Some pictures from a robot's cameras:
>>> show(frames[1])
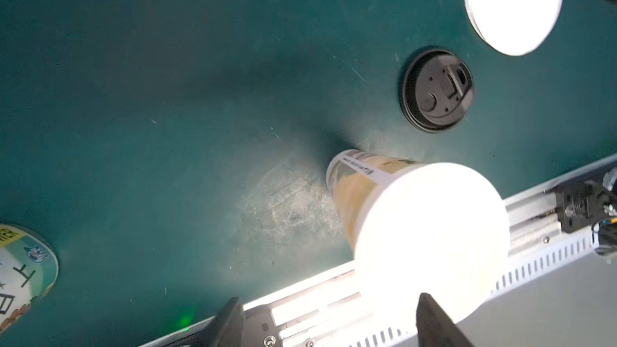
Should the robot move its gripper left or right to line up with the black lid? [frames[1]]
right
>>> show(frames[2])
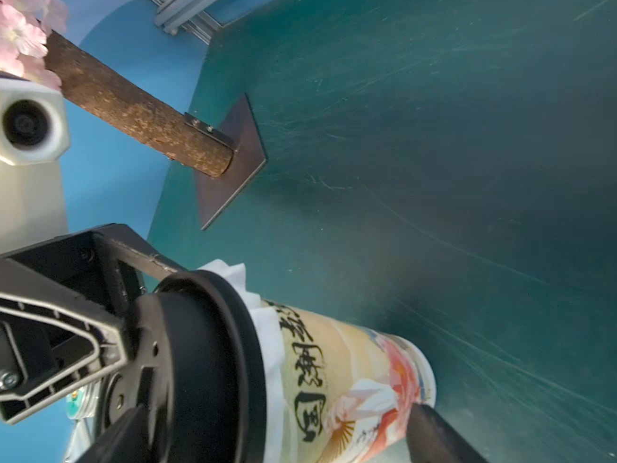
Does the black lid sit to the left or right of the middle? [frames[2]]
left
